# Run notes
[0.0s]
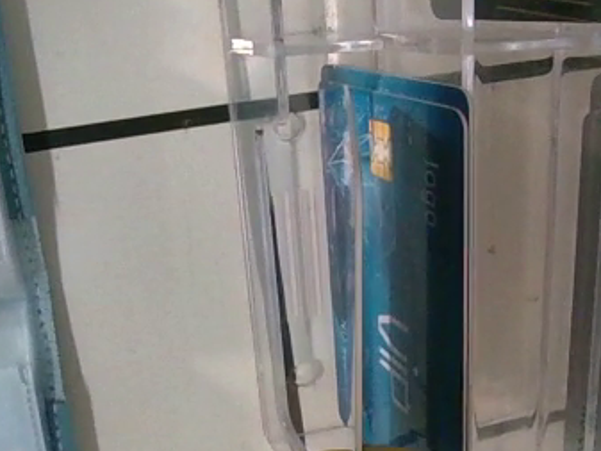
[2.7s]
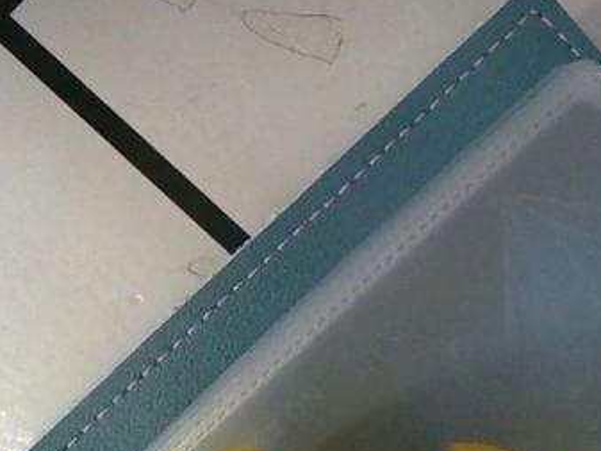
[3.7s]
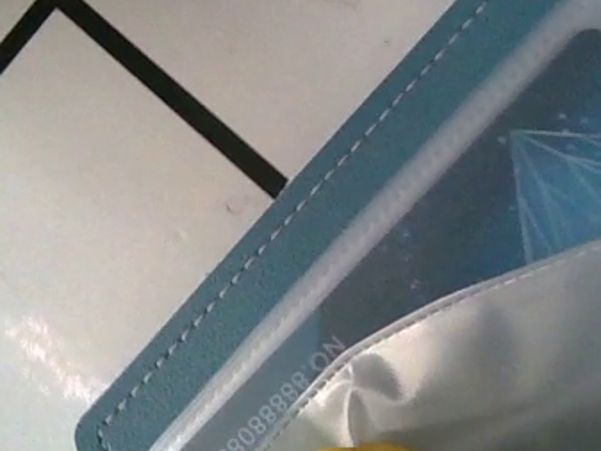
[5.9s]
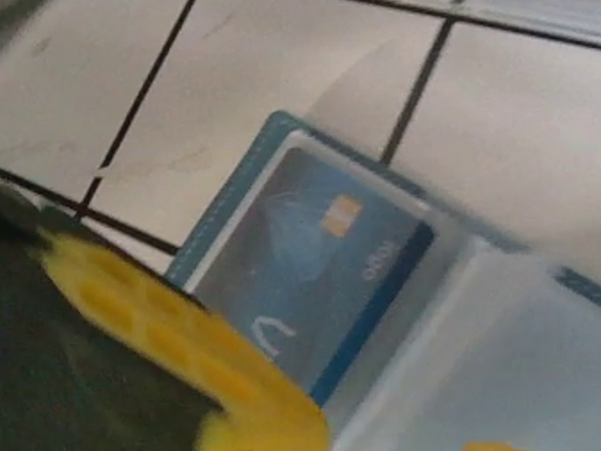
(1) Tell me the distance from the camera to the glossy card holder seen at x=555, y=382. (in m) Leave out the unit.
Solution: 0.160
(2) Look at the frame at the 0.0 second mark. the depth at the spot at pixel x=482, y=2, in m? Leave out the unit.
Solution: 0.114
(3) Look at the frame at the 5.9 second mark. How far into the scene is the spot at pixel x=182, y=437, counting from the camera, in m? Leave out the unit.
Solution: 0.102
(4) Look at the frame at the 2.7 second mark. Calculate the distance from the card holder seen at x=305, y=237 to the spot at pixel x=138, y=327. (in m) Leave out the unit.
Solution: 0.028
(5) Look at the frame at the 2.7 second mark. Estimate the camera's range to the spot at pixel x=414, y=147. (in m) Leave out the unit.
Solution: 0.101
